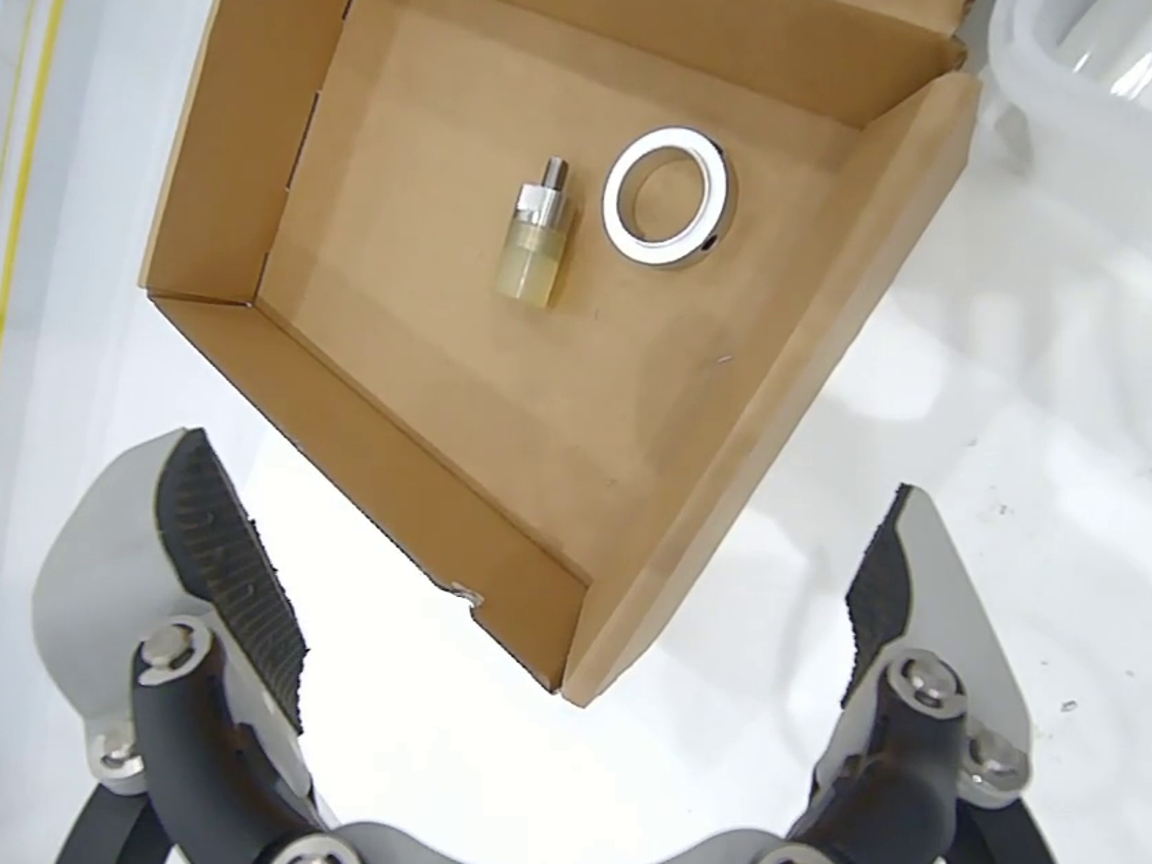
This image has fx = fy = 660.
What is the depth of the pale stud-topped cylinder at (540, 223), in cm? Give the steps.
Real size ≈ 6.1 cm
Endpoints: (520, 301), (557, 157)
Apparent size = √((557 - 520)² + (301 - 157)²) = 149 px
Distance = focal length · real size / apparent size = 660 · 6.1 / 149 = 27.0 cm
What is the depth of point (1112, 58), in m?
0.177
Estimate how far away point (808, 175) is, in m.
0.228
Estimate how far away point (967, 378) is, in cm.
20.8
